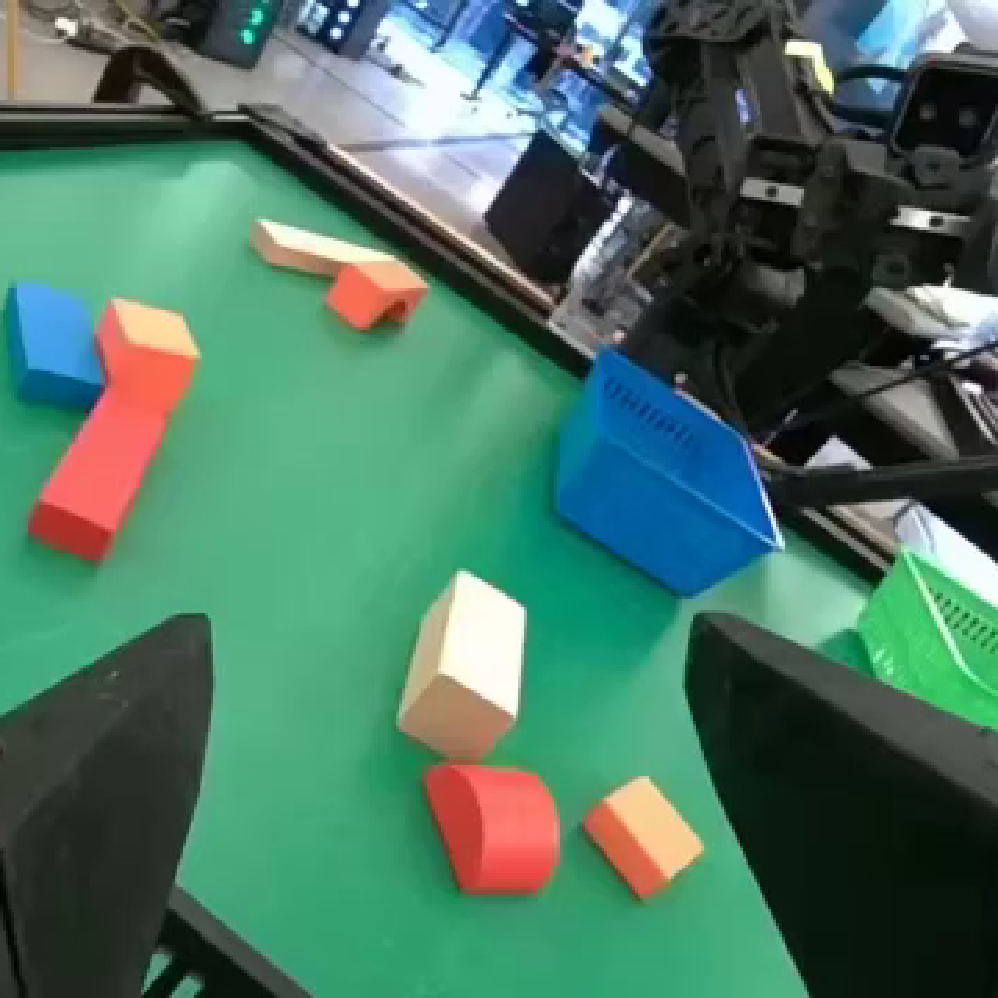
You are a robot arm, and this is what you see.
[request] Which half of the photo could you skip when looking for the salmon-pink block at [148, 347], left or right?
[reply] right
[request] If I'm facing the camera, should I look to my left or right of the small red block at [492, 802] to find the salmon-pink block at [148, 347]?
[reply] right
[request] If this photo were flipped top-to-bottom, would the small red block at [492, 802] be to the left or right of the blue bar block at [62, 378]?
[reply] right
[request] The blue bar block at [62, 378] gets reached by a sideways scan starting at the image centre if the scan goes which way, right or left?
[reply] left
